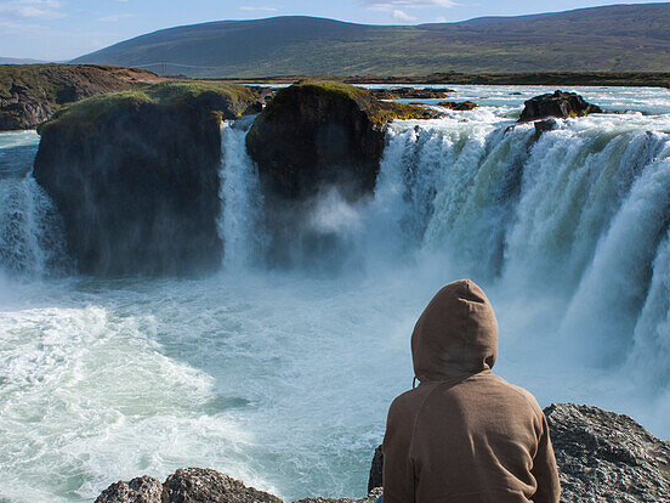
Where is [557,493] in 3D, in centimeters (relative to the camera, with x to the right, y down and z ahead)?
(109, 118, 327)

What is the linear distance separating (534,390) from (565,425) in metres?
8.02

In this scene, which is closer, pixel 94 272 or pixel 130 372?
pixel 130 372

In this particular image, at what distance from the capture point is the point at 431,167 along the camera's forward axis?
21100 mm

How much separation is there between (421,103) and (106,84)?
72.8ft

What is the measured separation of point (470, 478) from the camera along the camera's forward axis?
2.98 meters

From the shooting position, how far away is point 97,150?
2430 centimetres

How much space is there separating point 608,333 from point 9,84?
37997 mm

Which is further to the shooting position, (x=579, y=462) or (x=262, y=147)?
(x=262, y=147)

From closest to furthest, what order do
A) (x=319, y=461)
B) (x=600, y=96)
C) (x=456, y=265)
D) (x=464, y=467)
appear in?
(x=464, y=467) < (x=319, y=461) < (x=456, y=265) < (x=600, y=96)

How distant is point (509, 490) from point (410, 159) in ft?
62.7

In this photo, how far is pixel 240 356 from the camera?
15457 mm

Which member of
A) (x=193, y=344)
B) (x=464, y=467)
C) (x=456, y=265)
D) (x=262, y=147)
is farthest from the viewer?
(x=262, y=147)

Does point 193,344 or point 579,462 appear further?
point 193,344

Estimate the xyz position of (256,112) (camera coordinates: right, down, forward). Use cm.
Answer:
(-274, -490, 2585)

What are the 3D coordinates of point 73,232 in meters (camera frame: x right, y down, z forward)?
(-8.68, -0.57, 24.16)

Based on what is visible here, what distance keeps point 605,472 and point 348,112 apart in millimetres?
18591

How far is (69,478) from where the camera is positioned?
10.1m

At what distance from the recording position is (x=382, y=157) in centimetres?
2230

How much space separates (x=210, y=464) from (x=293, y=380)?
154 inches

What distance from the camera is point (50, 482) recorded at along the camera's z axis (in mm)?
10006

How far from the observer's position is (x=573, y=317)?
48.1 feet

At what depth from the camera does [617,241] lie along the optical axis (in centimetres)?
1381
